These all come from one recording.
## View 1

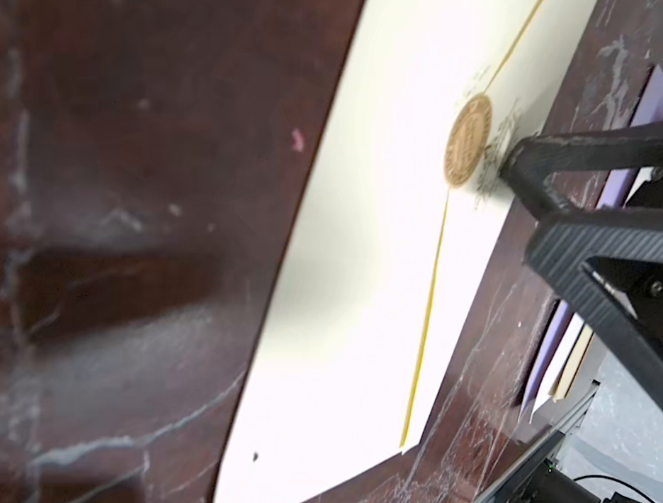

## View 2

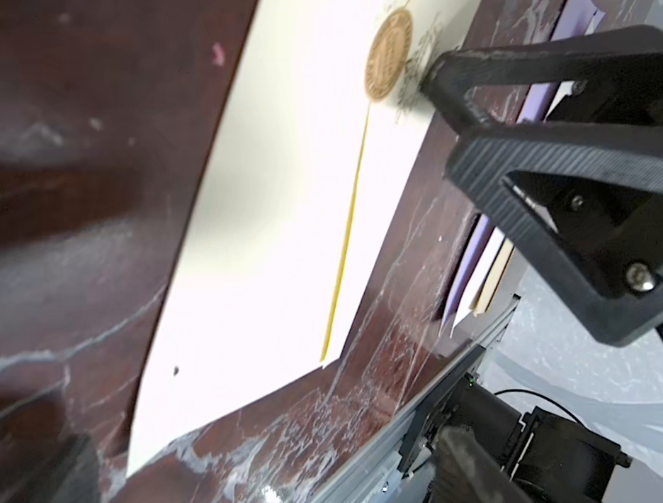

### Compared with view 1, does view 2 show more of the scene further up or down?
down

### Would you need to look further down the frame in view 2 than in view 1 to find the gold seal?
no

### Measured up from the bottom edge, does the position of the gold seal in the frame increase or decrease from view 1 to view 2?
increase

